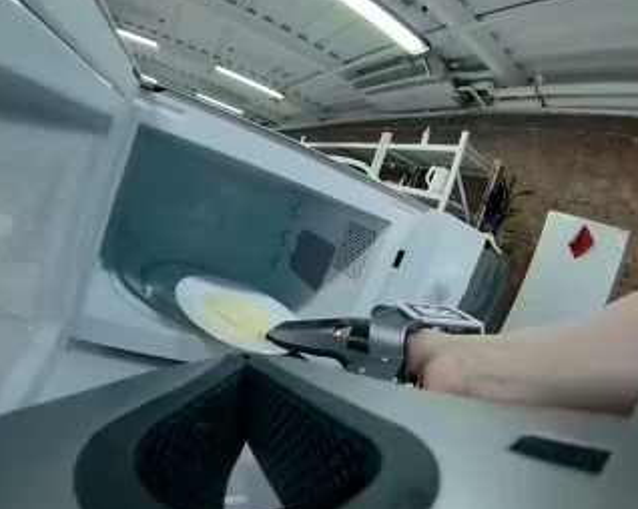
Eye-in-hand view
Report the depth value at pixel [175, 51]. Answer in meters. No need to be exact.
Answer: Approximately 3.20 meters.
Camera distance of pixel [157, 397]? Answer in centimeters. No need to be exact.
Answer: 7 centimeters.
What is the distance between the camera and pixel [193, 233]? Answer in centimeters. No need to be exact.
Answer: About 49 centimeters from the camera.
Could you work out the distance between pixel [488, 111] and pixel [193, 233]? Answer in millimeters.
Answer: Close to 3253 millimeters.
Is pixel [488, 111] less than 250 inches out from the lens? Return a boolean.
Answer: true
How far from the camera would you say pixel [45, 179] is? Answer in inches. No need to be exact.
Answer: Maybe 4 inches.
